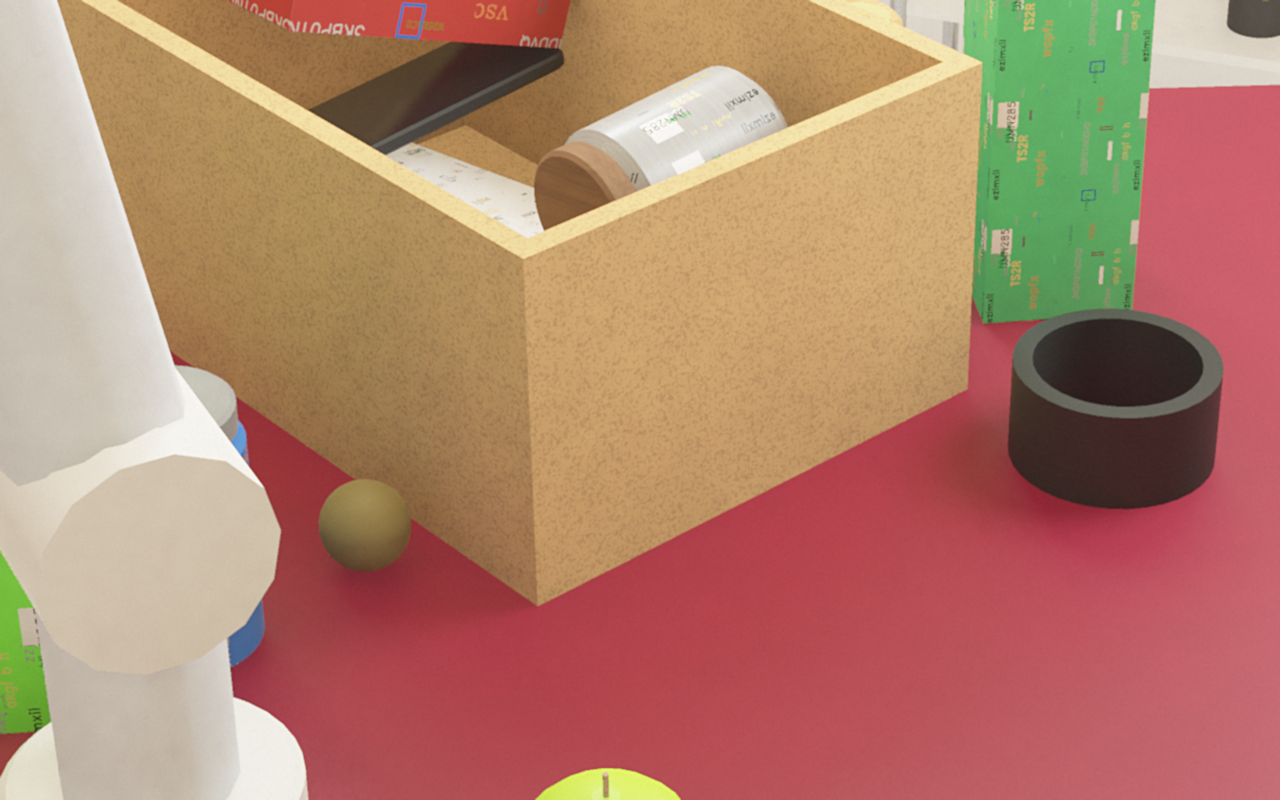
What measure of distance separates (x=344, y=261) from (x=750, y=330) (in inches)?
7.00

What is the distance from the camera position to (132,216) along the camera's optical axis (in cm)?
151.3

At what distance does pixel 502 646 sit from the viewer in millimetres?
1327

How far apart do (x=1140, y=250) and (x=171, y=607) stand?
660 millimetres

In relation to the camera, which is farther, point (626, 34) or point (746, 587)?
point (626, 34)

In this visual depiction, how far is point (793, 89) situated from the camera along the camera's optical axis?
4.895 feet

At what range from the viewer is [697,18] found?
1529 mm

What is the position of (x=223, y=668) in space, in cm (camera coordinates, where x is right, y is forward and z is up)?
(-15.4, 117.0, -9.9)

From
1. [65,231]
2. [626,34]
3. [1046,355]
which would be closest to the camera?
[65,231]

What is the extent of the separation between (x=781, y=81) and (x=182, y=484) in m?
0.50

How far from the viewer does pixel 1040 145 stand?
1.49m

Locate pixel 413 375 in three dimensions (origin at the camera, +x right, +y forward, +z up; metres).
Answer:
(-0.097, 1.361, 0.011)

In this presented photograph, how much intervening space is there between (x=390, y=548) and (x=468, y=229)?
0.510 feet

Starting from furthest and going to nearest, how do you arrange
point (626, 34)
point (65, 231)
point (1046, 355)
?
point (626, 34) > point (1046, 355) > point (65, 231)

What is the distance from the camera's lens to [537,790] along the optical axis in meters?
1.25

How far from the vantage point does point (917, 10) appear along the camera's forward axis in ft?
10.19

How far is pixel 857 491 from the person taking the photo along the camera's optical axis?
142.1 centimetres

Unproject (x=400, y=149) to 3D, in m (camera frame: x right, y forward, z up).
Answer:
(-0.120, 1.590, 0.125)

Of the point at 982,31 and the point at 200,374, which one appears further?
the point at 982,31

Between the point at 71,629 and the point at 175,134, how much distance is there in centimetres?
40.7

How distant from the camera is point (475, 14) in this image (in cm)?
153.8

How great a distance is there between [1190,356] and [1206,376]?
0.095 feet
